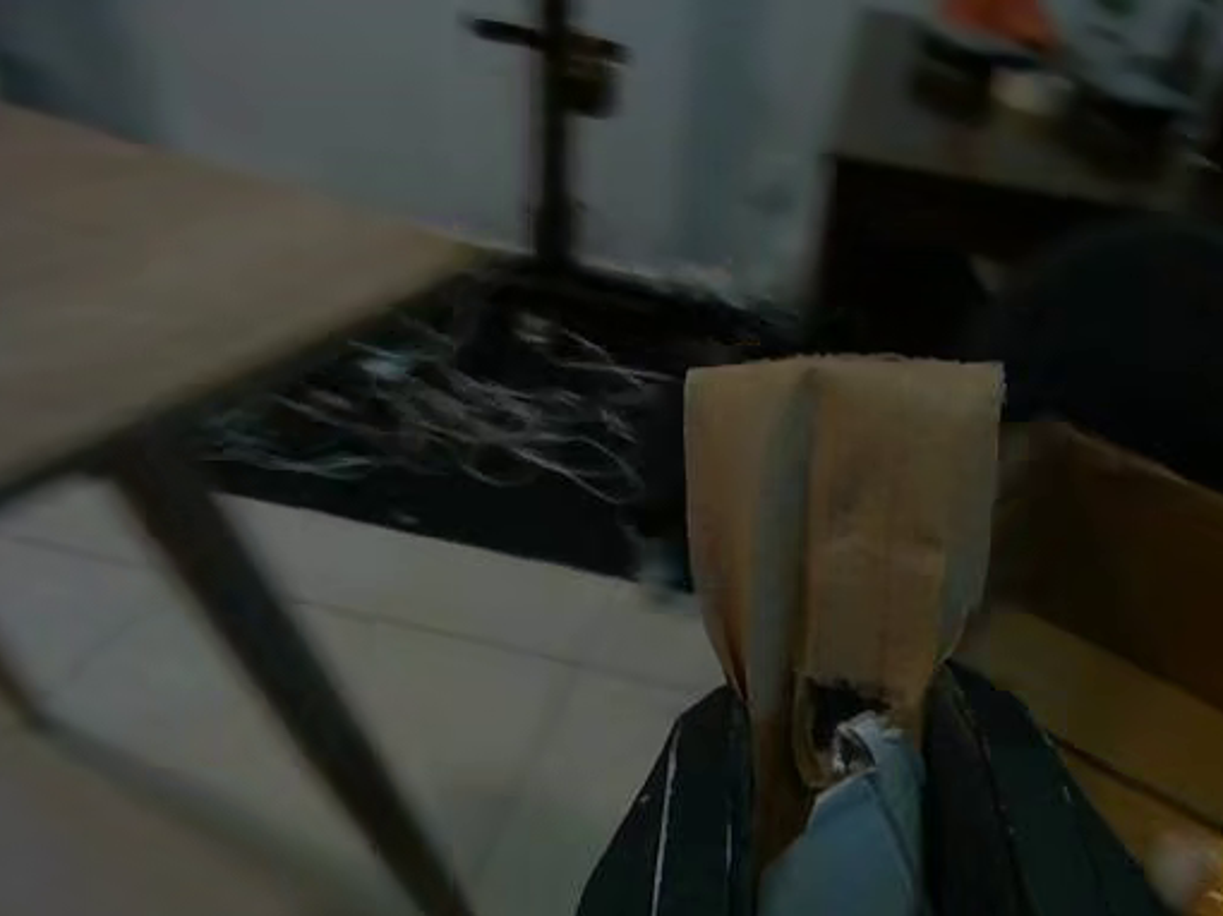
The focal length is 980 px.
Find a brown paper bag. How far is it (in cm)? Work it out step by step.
Position in the image: (842, 473)
Endpoints: (703, 610), (972, 610)
Size in the image = 972 - 703 = 269 px
Actual size ≈ 2.8 cm
Depth = focal length × actual size / size in the image = 980 × 2.8 / 269 = 10.2 cm
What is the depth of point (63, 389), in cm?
36.9
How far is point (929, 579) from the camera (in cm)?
10.2
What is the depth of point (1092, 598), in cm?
76.8
